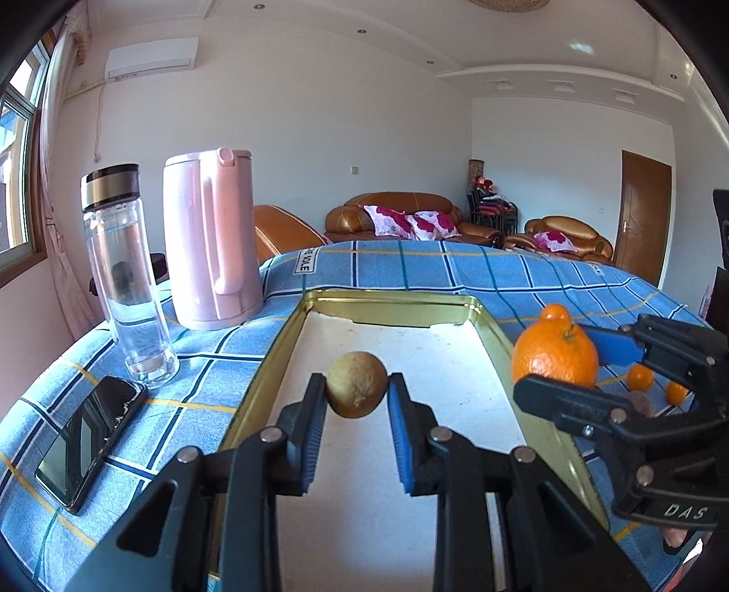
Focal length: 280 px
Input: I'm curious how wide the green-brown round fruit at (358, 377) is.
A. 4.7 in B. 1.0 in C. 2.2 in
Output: B.
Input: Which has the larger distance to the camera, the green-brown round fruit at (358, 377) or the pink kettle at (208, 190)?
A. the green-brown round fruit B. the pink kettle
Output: B.
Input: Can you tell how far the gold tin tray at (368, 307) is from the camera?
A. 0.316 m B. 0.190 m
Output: A.
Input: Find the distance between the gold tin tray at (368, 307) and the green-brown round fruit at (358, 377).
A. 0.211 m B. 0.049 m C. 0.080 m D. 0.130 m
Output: A.
